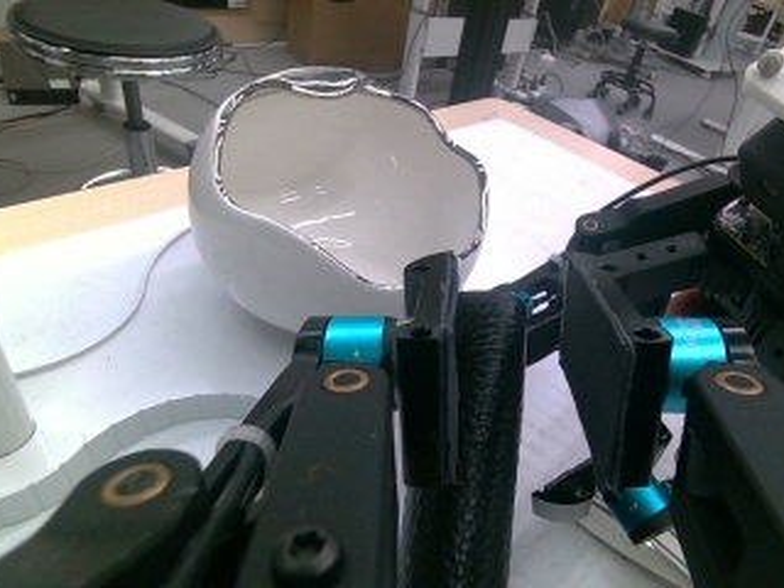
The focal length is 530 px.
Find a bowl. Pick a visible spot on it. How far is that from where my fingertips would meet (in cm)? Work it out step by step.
Where the fingertips would meet: pixel (508, 329), depth ≈ 11.4 cm
Bowl: pixel (339, 189), depth ≈ 30.0 cm
Ahead = object depth − fingertip depth = 30.0 − 11.4 = 18.6 cm
Right of the fingertips ≈ -8.0 cm
Down from the fingertips ≈ -6.6 cm
Distance = √(ahead² + right² + down²) = √(18.6² + (-8.0)² + (-6.6)²) = 21.3 cm
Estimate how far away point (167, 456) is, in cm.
5.9
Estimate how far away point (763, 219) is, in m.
0.161
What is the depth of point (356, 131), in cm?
28.4
